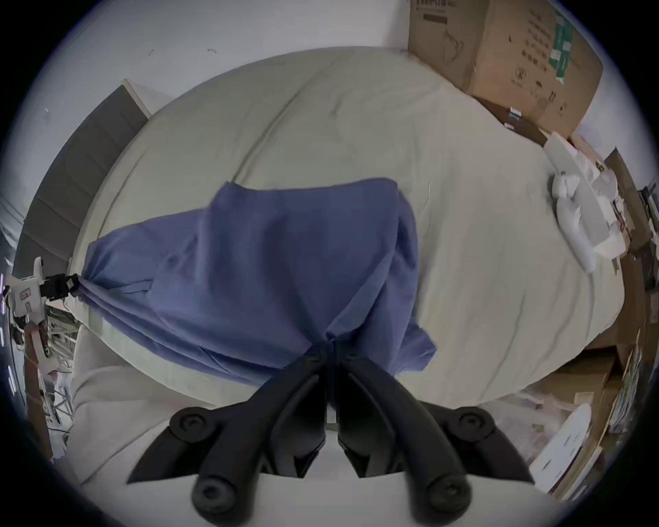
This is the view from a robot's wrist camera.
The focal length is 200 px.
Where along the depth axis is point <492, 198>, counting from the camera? 173 mm
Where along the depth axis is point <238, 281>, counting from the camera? 154 mm
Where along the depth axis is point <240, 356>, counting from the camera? 139 mm
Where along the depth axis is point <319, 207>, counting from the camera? 167 mm
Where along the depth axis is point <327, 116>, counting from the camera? 243 mm
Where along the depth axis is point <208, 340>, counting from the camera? 143 mm
